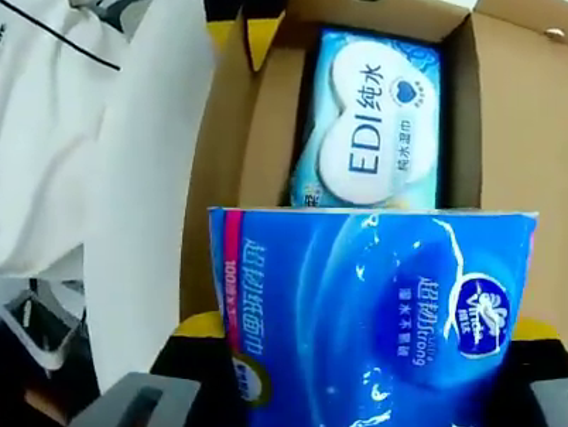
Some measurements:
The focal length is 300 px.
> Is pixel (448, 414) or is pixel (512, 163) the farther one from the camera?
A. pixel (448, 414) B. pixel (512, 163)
B
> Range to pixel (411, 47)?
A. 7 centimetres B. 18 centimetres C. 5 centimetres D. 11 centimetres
B
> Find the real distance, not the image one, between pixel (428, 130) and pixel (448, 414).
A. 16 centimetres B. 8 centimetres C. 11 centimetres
A
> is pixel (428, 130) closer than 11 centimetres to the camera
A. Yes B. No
B
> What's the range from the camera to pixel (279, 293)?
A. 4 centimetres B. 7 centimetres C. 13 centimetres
B
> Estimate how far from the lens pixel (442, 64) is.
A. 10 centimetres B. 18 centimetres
B
